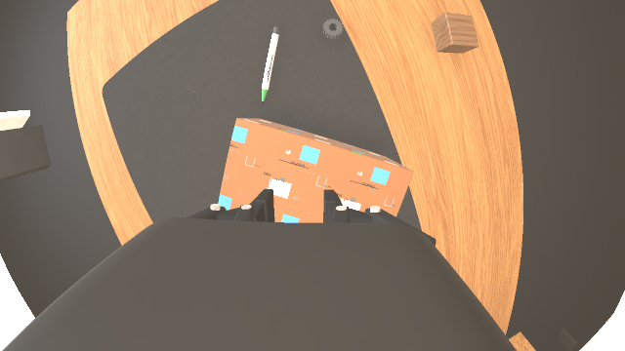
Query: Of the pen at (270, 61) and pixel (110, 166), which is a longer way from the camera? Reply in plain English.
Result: Of the pen at (270, 61) and pixel (110, 166), the camera is farther from pixel (110, 166).
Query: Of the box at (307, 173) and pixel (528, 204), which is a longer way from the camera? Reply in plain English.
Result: Of the box at (307, 173) and pixel (528, 204), the camera is farther from pixel (528, 204).
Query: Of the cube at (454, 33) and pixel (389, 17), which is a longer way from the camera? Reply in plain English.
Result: Of the cube at (454, 33) and pixel (389, 17), the camera is farther from pixel (389, 17).
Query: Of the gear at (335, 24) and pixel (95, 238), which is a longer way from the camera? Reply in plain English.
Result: Of the gear at (335, 24) and pixel (95, 238), the camera is farther from pixel (95, 238).
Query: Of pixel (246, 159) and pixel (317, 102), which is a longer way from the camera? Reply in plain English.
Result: Of pixel (246, 159) and pixel (317, 102), the camera is farther from pixel (317, 102).
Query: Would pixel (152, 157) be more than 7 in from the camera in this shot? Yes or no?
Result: yes
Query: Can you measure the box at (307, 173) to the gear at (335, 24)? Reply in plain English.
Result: The distance from the box at (307, 173) to the gear at (335, 24) is 6.8 in.
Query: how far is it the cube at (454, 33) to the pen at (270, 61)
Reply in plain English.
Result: The pen at (270, 61) lies at a distance from the cube at (454, 33) of about 8.2 in.
